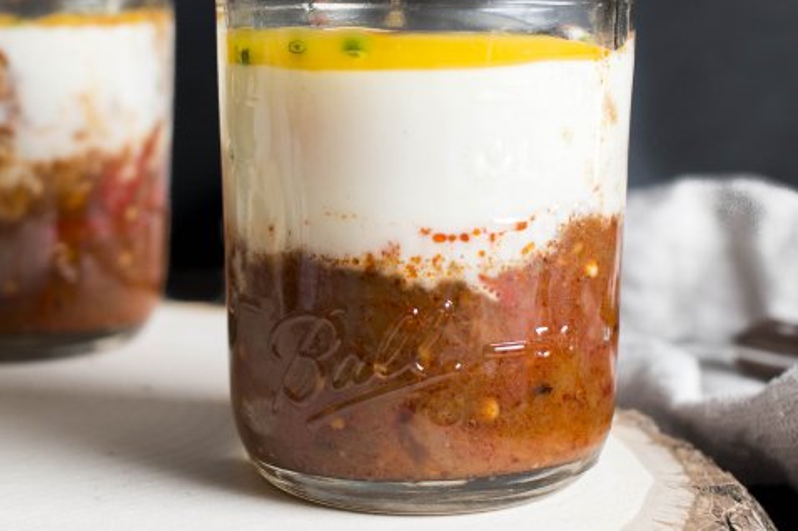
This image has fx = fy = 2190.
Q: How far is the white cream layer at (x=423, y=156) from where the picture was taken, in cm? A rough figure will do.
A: ~42 cm
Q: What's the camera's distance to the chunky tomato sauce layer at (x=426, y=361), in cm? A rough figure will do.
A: ~43 cm
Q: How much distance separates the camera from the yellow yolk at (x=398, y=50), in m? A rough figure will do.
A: ~0.42 m
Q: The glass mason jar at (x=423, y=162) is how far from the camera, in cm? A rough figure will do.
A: ~42 cm
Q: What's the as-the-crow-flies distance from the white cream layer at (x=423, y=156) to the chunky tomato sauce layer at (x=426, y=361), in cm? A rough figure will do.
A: ~4 cm
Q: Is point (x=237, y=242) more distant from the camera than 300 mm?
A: Yes
